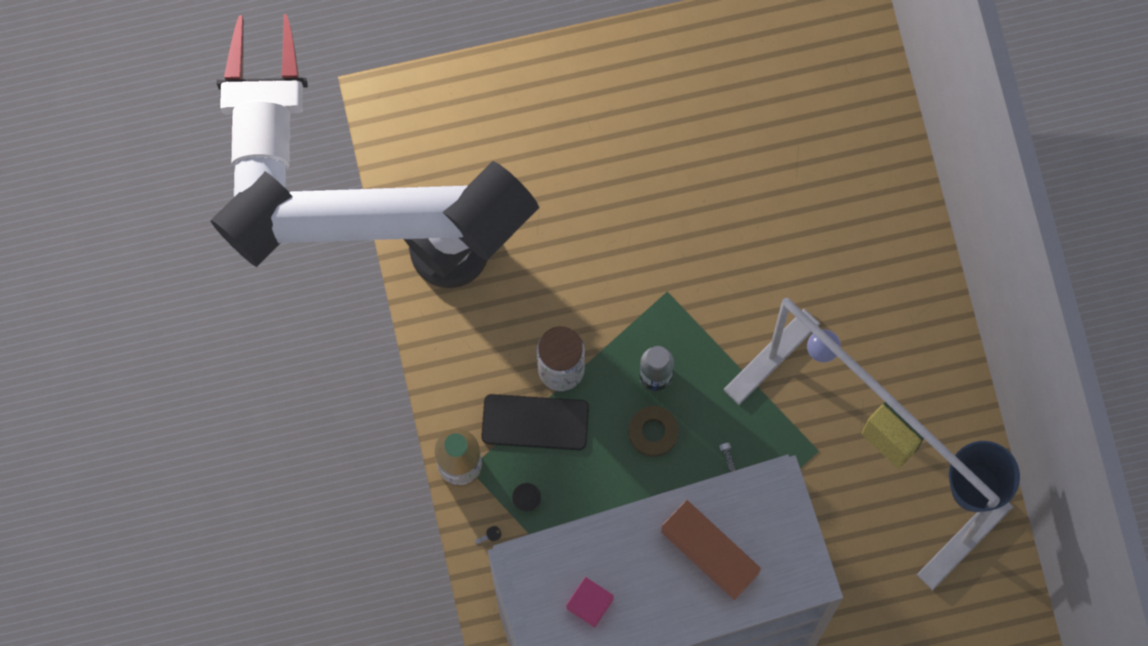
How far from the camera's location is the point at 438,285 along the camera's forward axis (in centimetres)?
441.1

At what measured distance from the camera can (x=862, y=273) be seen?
14.515 ft

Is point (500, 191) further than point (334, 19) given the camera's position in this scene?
No

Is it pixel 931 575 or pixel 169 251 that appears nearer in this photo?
pixel 931 575

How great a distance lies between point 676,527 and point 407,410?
1671 millimetres

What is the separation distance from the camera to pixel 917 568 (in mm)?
4332

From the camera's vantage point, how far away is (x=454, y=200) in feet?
12.952

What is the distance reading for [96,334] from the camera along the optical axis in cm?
535.6

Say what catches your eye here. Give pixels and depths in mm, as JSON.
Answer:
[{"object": "ball", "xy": [822, 348], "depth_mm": 4079}]

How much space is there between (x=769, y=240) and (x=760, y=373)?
193 mm

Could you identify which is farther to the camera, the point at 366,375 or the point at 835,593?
the point at 366,375

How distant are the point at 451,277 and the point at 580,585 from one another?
799 millimetres

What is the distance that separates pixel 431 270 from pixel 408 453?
966 millimetres

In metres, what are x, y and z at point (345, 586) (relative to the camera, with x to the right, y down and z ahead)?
(-0.376, 0.434, 5.260)

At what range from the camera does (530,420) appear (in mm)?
4369

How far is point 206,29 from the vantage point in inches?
215.56

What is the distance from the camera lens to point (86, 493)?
5.296 m

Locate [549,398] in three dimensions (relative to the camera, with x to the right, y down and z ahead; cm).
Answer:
(-3.3, 10.3, 437.7)
